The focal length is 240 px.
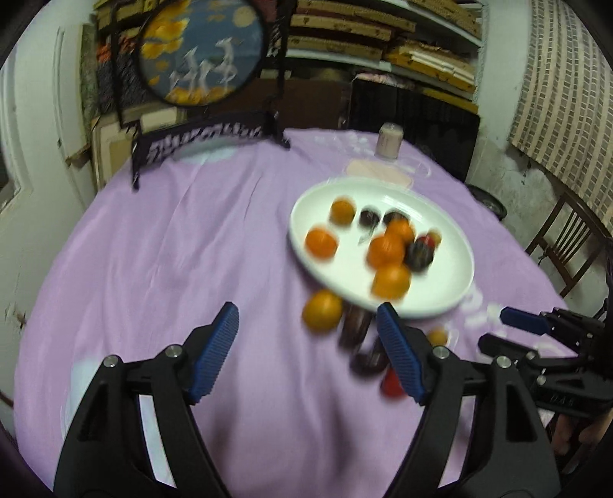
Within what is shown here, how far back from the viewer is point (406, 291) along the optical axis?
23.6cm

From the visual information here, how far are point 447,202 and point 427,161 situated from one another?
246 mm

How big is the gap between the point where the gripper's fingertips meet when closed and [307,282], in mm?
127

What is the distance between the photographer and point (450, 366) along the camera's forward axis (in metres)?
0.061

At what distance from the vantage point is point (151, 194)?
0.372 m

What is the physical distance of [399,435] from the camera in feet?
0.459

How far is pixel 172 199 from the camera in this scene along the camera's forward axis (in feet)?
1.157

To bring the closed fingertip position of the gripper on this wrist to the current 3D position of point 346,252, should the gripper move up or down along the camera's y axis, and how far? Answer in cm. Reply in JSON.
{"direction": "up", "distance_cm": 2.4}

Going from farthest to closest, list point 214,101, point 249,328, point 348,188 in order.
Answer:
point 214,101 > point 348,188 > point 249,328

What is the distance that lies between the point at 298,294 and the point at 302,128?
45.12 inches

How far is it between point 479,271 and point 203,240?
0.406 meters

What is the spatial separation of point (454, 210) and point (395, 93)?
0.993 metres

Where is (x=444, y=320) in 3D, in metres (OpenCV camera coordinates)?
(0.163, 0.091, 0.232)

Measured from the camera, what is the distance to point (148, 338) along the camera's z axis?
0.179m

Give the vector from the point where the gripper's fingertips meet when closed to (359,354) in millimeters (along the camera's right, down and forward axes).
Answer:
(46, 61, 53)

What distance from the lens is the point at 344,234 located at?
0.320 meters

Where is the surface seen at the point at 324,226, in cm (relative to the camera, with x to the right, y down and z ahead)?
(2.5, -2.4, 32.6)

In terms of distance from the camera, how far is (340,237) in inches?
12.33

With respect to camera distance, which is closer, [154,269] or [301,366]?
[301,366]

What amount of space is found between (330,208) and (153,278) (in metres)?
0.247

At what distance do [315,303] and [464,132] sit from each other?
1654mm

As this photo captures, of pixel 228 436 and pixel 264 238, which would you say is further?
pixel 264 238

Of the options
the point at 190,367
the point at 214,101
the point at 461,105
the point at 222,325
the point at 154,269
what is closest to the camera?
the point at 190,367

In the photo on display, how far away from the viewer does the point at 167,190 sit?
0.379 metres

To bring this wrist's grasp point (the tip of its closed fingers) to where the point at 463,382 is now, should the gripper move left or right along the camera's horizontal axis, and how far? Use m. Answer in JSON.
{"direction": "right", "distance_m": 0.049}

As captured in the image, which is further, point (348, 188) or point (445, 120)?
point (445, 120)

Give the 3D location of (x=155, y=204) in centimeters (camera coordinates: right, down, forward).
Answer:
(-26.6, -6.9, 34.9)
